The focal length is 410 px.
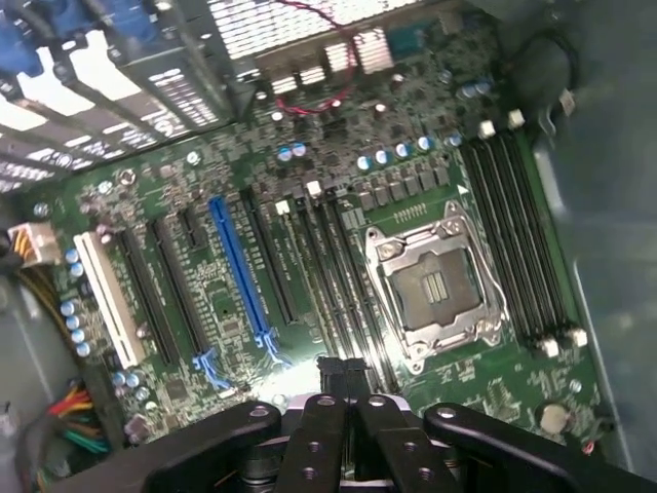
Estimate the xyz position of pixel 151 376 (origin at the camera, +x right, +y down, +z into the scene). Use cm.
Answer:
(-11.4, 8.1, 26.1)

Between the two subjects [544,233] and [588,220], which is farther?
[544,233]

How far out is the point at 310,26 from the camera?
20.8 centimetres

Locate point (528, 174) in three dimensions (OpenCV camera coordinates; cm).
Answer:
(13.3, -5.1, 26.7)

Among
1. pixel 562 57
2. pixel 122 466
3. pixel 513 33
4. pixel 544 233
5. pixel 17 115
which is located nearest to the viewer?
pixel 122 466

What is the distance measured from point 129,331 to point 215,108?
0.14 meters

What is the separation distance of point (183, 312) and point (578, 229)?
0.26 meters

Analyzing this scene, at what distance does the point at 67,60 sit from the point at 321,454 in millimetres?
157

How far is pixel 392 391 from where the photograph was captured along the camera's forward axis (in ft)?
0.88

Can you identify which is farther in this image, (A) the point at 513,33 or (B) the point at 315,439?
(A) the point at 513,33

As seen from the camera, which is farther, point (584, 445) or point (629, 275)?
point (584, 445)

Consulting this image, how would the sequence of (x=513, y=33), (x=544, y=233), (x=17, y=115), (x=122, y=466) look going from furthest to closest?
1. (x=544, y=233)
2. (x=513, y=33)
3. (x=17, y=115)
4. (x=122, y=466)

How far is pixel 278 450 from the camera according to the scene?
96 mm

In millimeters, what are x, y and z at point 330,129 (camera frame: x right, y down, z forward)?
(2, -75, 251)

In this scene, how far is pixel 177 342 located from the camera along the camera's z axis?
261 millimetres

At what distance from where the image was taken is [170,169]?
252 millimetres

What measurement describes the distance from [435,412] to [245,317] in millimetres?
179

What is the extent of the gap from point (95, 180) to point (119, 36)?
0.14 meters

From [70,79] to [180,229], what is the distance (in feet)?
0.40

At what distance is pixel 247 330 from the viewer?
10.35 inches

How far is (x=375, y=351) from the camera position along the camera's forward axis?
0.874ft

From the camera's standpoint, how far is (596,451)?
300 mm

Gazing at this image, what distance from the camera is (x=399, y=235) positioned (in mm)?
261
